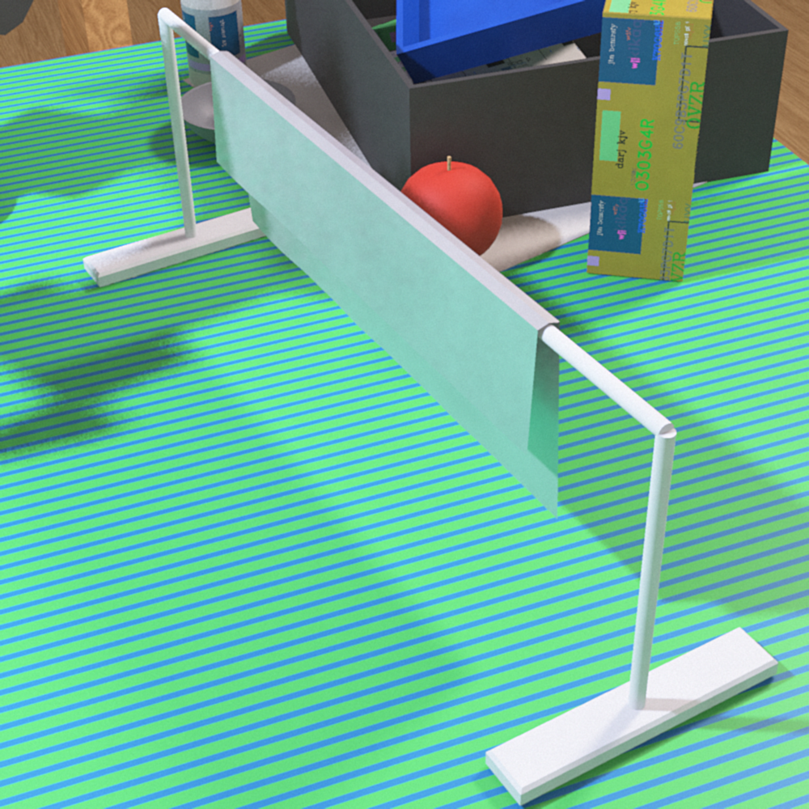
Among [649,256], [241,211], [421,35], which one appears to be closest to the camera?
[649,256]

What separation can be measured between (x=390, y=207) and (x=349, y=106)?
0.485 metres

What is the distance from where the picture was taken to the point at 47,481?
92.0 cm

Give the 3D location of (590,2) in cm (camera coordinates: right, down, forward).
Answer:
(13.9, -30.2, 113.5)

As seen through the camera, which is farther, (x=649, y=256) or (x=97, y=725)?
(x=649, y=256)

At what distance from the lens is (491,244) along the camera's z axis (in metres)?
1.093

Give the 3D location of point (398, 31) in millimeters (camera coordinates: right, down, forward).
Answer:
(-5, -295, 1196)

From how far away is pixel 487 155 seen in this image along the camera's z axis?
112.4 cm

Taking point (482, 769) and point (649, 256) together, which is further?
point (649, 256)

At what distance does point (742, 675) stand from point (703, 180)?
1.761ft

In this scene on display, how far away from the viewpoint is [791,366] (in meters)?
1.001

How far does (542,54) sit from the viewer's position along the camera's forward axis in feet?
4.180

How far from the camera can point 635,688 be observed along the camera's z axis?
74.3 cm

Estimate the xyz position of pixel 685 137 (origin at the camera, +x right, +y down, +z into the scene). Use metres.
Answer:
(0.189, -0.180, 1.015)

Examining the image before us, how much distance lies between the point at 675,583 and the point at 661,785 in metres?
0.142

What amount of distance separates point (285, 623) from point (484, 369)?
182 mm

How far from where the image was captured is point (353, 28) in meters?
1.196

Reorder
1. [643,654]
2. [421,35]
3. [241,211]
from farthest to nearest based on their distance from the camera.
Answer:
[421,35], [241,211], [643,654]

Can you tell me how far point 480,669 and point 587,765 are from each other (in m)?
0.085

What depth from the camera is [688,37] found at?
97.3 centimetres

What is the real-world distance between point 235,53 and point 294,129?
1.616 feet

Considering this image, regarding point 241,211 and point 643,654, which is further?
point 241,211

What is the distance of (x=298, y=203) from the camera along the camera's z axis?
0.903 metres
